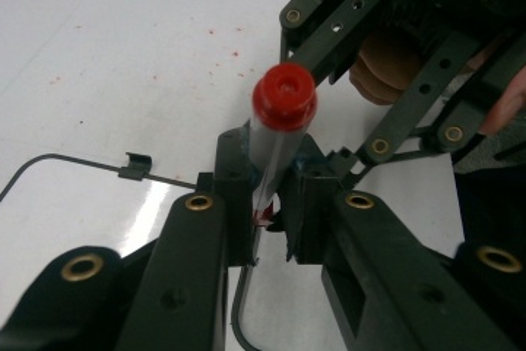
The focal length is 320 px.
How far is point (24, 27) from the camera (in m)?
0.296
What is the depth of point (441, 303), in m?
0.049
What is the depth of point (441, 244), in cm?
18.8
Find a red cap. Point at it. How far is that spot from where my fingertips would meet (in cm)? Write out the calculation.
Where the fingertips would meet: at (259, 162), depth ~ 10.8 cm
Red cap: at (285, 94), depth ~ 6.6 cm
Forward = object depth - fingertip depth = 6.6 - 10.8 = -4.2 cm
Right of the fingertips ~ 0.4 cm
Down from the fingertips ~ -1.2 cm
Straight-line distance = sqrt(forward**2 + right**2 + down**2) = sqrt((-4.2)**2 + 0.4**2 + (-1.2)**2) = 4.4 cm
